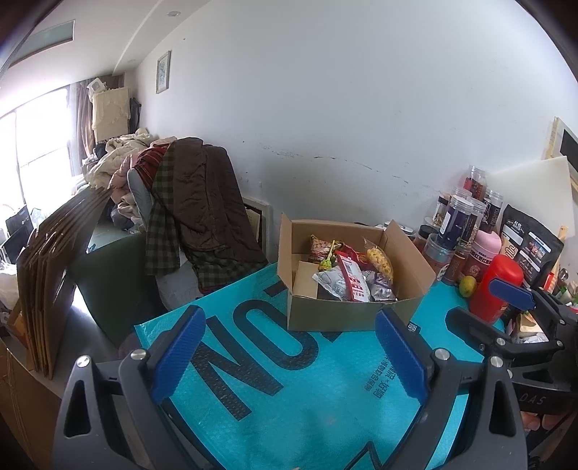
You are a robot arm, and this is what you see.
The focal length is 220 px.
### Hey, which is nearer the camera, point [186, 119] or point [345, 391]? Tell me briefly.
Point [345, 391], it seems.

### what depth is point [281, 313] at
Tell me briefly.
Depth: 15.4 inches.

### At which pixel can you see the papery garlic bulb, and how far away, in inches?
I don't see a papery garlic bulb.

